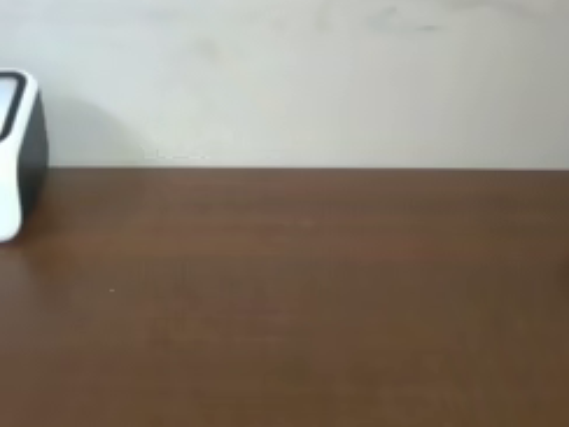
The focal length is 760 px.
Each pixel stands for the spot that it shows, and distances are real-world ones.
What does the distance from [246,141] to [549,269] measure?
265 mm

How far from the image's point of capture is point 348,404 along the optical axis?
369mm

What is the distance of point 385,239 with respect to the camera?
1.708 ft

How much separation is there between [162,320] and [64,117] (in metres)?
0.260

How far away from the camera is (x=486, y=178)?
2.008 feet

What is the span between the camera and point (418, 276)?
1.561 feet

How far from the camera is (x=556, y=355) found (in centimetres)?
40.2

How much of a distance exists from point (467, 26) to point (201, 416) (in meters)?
0.366

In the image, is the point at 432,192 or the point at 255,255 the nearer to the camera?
the point at 255,255

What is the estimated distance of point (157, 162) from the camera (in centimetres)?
63.8

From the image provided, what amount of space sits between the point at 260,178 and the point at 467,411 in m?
0.299

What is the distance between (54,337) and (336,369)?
16.0 centimetres

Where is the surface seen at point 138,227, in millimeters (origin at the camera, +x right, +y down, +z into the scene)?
(-104, 10, 539)

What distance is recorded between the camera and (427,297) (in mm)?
456

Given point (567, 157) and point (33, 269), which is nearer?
point (33, 269)

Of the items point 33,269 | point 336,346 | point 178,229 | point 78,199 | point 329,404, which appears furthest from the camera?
point 78,199

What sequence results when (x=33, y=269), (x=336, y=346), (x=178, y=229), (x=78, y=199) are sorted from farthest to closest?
1. (x=78, y=199)
2. (x=178, y=229)
3. (x=33, y=269)
4. (x=336, y=346)

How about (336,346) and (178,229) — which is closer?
(336,346)

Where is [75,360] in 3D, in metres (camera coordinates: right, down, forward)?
(-0.112, 0.079, 0.403)

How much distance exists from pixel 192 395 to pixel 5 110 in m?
0.276

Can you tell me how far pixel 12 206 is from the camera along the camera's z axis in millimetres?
510

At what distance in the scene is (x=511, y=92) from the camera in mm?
597

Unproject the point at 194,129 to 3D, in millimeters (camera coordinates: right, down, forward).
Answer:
(-73, -68, 624)
